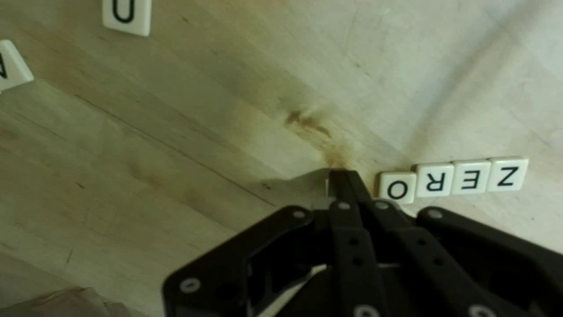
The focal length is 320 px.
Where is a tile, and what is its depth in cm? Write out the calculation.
Position in the image: (126, 13)
Endpoints: (102, 18), (150, 18)
Size in pixels = 150 - 102 = 48 px
True size ≈ 2.0 cm
Distance from the camera = focal length × true size / size in pixels = 320 × 2.0 / 48 = 13.3 cm
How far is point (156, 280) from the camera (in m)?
0.21
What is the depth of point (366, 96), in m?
0.15
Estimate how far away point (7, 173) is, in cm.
17.3
